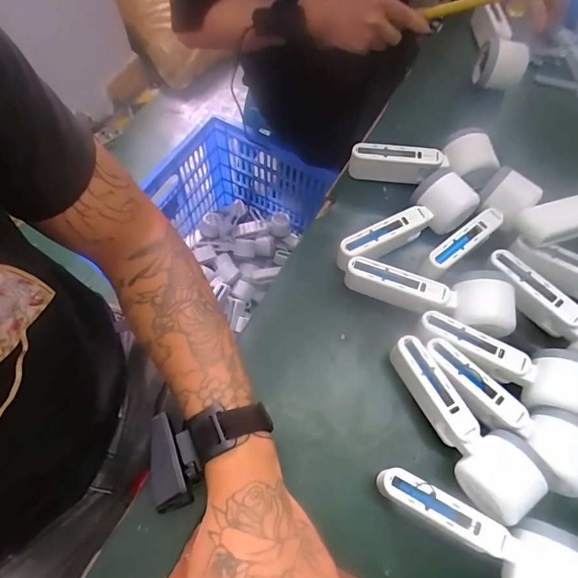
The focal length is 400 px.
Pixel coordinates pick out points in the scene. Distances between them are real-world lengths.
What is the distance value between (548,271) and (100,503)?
57.9 centimetres

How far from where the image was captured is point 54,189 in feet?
0.946

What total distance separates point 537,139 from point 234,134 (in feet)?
1.936

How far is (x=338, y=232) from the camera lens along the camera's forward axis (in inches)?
17.47

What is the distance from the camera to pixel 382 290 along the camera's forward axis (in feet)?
1.333

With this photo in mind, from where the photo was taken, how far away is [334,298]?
0.429 meters

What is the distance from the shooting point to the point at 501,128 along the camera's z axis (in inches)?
26.26

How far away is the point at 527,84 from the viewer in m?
0.562

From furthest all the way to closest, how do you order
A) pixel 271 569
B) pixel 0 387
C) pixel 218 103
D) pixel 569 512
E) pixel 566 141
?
pixel 218 103 > pixel 566 141 > pixel 569 512 > pixel 0 387 > pixel 271 569

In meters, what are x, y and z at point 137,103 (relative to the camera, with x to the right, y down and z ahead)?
(-0.493, -0.602, 1.323)

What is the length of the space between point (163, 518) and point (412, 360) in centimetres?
25.3

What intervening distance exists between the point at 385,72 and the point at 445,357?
385 mm

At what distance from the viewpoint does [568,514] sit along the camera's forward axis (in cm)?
34.7

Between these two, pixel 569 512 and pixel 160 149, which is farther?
pixel 160 149

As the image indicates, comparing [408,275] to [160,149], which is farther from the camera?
[160,149]

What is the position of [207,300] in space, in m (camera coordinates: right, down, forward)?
(-0.072, 0.010, 0.356)

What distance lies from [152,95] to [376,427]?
51.05 inches

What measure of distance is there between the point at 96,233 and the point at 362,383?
27.2cm

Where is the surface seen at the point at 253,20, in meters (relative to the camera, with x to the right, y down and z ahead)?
(-0.044, -0.331, 0.503)

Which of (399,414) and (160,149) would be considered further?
(160,149)

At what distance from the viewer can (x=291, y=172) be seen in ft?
2.958

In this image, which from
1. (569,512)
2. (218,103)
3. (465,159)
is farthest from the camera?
(218,103)

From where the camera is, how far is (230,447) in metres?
0.292
